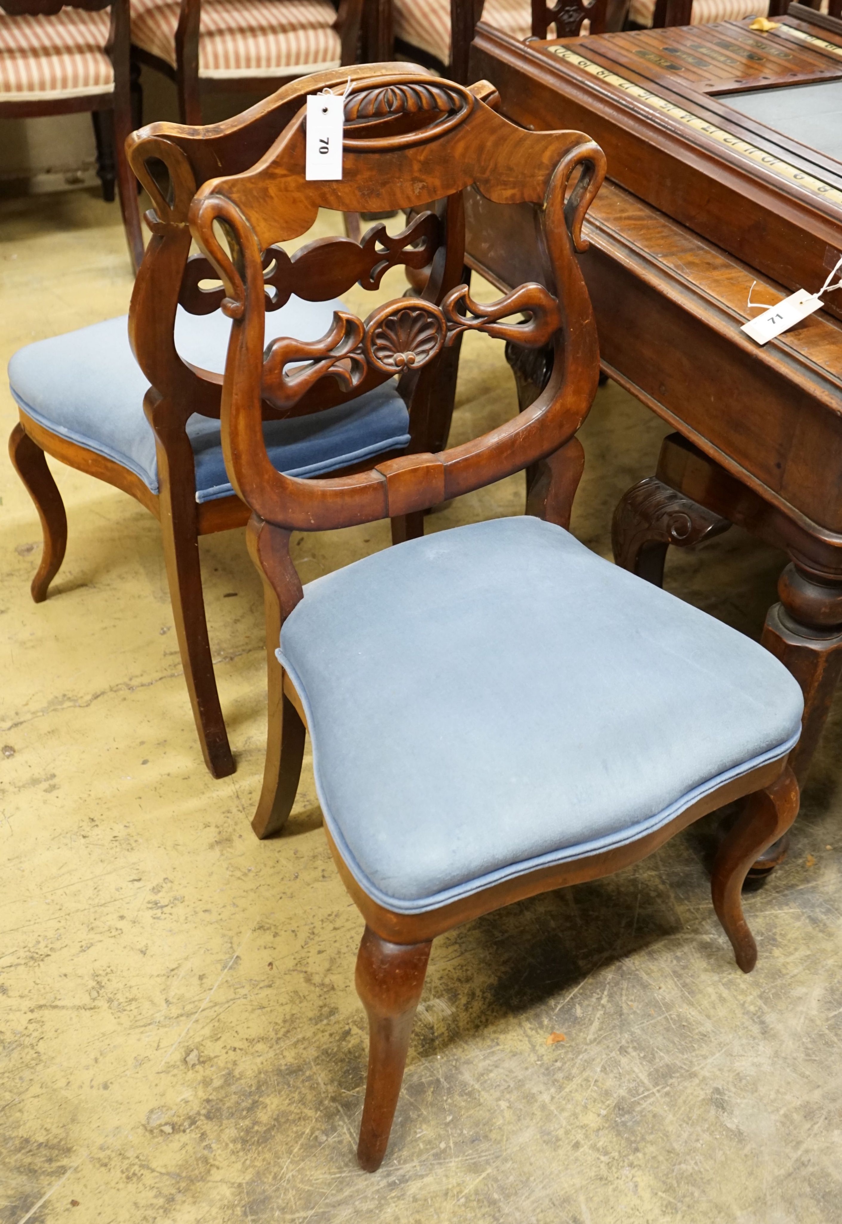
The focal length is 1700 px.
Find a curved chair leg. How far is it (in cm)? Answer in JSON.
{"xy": [190, 601], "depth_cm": 182.7}
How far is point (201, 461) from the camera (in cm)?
172.4
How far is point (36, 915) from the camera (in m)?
1.755
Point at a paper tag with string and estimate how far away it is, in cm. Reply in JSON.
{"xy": [324, 135], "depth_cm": 137.9}
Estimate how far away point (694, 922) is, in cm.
177.2
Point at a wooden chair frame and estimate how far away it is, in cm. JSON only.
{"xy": [425, 474], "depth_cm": 155.9}
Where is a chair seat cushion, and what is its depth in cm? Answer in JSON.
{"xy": [517, 709], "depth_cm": 142.3}
